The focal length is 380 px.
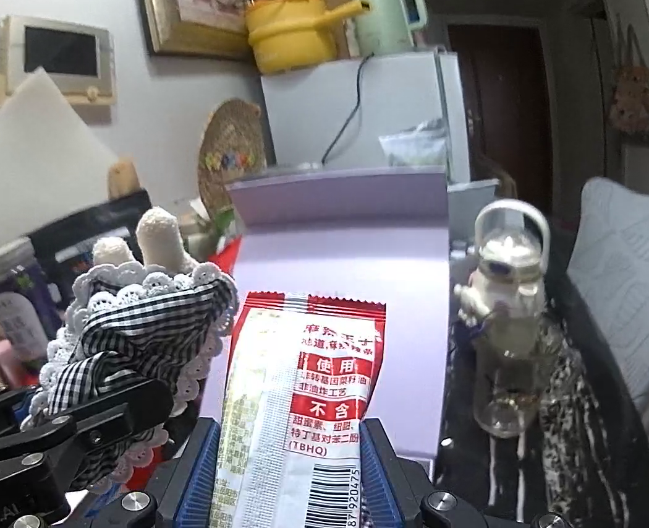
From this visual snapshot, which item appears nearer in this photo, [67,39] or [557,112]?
[67,39]

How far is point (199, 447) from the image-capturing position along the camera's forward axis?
9.4 centimetres

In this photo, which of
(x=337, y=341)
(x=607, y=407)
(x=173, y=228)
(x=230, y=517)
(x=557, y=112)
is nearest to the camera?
(x=230, y=517)

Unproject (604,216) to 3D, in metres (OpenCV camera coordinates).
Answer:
(0.538, -0.116, 0.584)

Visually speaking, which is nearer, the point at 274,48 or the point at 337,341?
the point at 337,341

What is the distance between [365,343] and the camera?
0.14 metres

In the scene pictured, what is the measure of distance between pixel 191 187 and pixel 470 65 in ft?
11.12

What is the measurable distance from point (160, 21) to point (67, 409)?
0.78 m

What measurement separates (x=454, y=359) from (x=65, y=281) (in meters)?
0.48

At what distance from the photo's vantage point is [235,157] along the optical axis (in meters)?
0.67

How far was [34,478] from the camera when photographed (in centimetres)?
6.2

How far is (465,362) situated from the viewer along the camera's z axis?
46.1cm

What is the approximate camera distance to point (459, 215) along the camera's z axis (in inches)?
22.65

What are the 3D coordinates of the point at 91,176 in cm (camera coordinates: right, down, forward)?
(-35.0, -15.0, 49.8)

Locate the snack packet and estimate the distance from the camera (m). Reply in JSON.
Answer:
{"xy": [291, 450], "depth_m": 0.107}

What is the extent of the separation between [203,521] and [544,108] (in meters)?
4.00

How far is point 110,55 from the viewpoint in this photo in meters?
0.52

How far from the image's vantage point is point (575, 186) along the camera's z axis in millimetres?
2830

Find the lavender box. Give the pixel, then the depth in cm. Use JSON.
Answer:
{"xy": [340, 252], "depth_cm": 37.5}
